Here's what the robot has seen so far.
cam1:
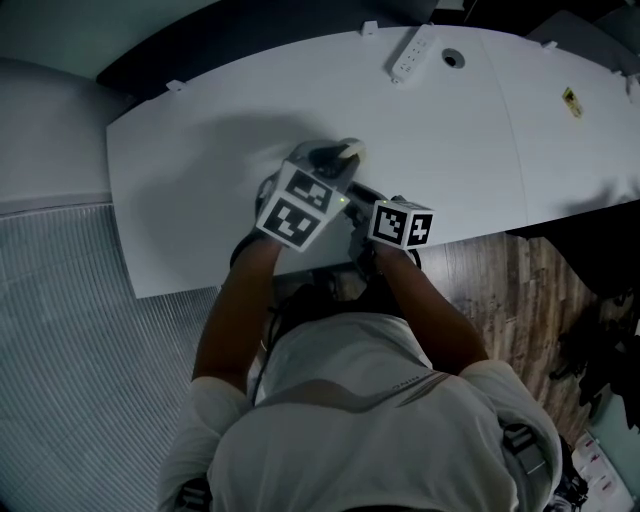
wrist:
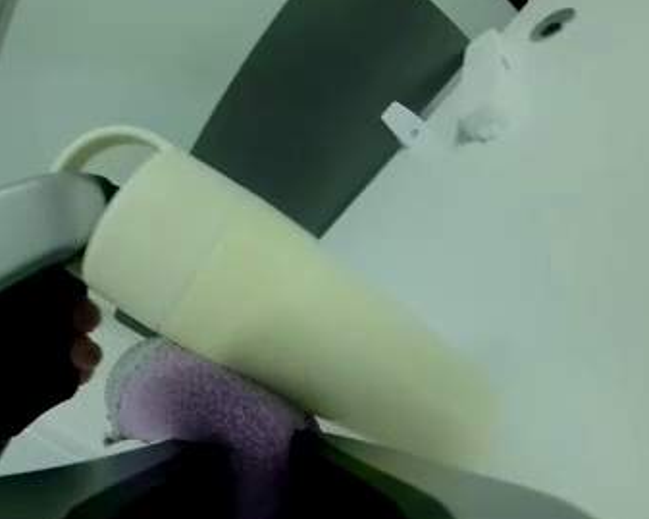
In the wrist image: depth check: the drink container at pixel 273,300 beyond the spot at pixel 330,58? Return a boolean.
false
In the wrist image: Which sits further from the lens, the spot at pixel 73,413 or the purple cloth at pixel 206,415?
the spot at pixel 73,413
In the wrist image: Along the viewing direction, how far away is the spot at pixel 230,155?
about 41.6 cm
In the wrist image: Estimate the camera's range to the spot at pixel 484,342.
about 16.2 cm
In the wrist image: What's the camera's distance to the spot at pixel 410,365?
about 9.1 cm
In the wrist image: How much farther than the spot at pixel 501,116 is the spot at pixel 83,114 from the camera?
about 25.9 cm
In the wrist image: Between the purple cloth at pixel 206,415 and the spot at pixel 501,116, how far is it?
about 32.4 cm
